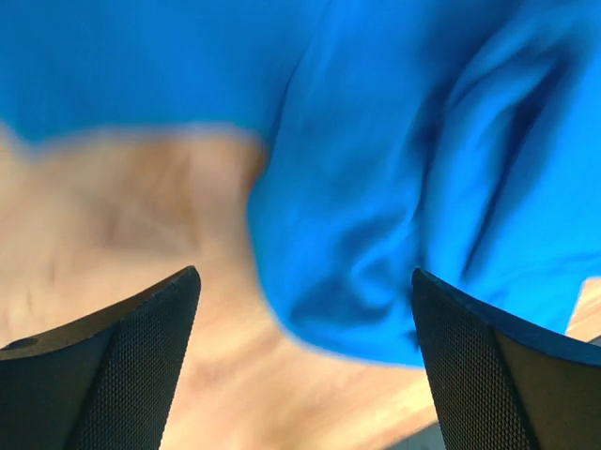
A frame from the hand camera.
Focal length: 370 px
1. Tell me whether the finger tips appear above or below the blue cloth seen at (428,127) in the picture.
Below
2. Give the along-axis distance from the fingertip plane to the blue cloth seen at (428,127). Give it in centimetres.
3.9 cm
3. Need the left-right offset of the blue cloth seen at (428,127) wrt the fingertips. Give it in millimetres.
Right: 47 mm
